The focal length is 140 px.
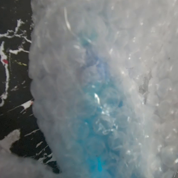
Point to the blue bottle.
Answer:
(99, 116)

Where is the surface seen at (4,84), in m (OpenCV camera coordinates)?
(-0.052, -0.002, 0.100)

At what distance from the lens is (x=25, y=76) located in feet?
0.354

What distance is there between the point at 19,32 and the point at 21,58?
16 millimetres

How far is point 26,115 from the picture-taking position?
106 millimetres

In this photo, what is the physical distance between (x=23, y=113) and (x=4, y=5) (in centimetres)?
6.4

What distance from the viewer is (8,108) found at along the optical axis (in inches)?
3.96

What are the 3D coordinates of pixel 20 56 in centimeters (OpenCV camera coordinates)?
(-4.5, -1.9, 10.7)

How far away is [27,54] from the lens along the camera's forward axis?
0.360 ft

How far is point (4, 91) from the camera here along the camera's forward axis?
0.328 feet

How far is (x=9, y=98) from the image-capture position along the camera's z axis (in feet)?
0.331

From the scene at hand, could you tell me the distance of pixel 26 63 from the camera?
0.109 meters

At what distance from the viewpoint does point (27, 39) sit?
0.111m
